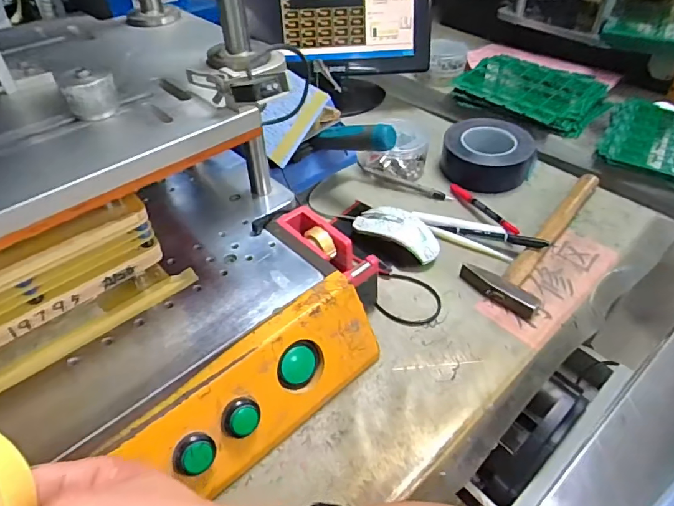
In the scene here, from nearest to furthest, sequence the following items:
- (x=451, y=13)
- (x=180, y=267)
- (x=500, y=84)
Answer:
(x=180, y=267), (x=500, y=84), (x=451, y=13)

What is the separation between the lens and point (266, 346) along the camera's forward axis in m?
0.400

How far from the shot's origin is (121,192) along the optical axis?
325 mm

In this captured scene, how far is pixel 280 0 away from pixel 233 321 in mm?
595

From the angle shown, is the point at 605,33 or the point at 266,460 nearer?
the point at 266,460

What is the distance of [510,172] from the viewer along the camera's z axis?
682 millimetres

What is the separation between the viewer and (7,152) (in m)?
0.342

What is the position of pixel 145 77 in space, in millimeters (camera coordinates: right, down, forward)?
(-178, -163, 425)

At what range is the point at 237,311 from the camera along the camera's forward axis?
42.4cm

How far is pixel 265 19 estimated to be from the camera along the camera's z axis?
0.780 m

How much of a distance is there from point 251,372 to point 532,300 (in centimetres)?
31.8

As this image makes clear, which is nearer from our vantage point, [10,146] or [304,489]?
[10,146]

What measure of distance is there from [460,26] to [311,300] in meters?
1.196

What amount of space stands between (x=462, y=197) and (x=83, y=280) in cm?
50.1

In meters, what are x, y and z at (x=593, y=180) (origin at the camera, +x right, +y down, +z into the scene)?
(0.370, -0.105, 0.660)

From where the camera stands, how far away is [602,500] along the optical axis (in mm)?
489

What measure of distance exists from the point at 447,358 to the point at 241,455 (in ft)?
0.742

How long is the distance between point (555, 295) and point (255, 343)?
1.165ft

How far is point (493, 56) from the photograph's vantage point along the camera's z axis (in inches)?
38.50

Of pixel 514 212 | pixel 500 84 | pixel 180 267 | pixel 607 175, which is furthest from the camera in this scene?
pixel 500 84

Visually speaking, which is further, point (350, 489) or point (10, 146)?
point (350, 489)

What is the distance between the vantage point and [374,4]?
30.41 inches

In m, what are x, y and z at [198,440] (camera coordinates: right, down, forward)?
(-0.109, 0.148, 0.361)
